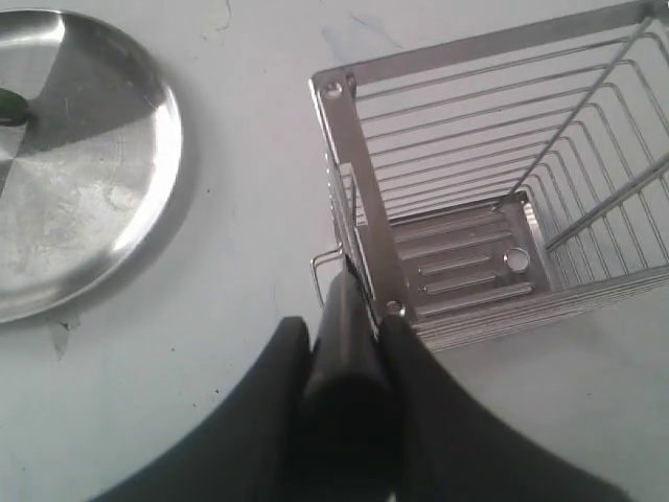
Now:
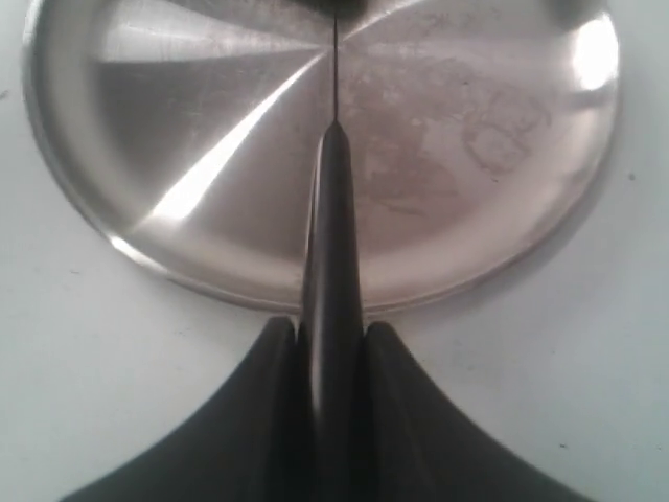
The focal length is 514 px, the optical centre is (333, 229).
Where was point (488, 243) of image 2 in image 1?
[121, 254]
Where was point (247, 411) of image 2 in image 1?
on the gripper
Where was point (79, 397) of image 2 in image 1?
out of view
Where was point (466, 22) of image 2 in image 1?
[99, 118]
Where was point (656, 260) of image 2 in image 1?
[217, 238]
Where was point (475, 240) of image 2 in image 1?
[113, 254]
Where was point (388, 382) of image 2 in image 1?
on the gripper
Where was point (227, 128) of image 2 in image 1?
out of view
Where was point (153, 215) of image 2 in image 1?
out of view
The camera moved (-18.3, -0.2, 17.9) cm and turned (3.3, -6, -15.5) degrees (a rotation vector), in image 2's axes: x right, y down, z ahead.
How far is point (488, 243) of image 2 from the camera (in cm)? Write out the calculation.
In image 1: (121, 254)
Lens distortion: small
Corrected for the turn = (121, 254) rotated by (-3.3, 6, 15.5) degrees = (178, 233)
Disparity in x = 178 - 488 = -310 px
Pixels from centre = 178 - 333 = -155 px
Depth = (focal length * move right - pixels from centre * move ahead) / disparity = (514 * (-18.3) - (-155) * 17.9) / (-310) = (-9406.2 - (-2774.5)) / (-310) = -6631.7 / (-310) = 21.4 cm
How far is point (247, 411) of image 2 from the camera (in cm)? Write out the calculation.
In image 1: it moves with the camera, so can't triangulate
Depth ~ 8.4 cm
